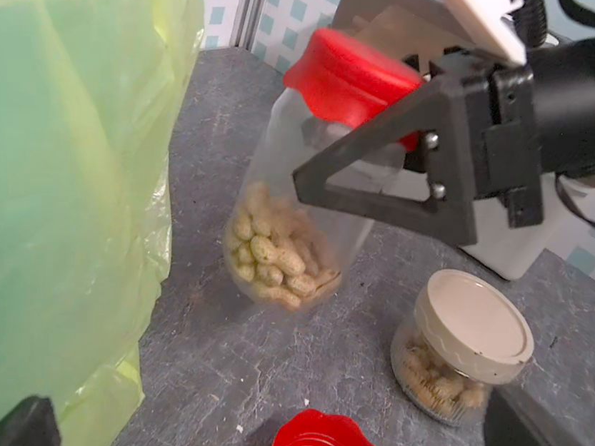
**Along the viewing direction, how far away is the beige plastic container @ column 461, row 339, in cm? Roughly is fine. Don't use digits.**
thirty-two centimetres

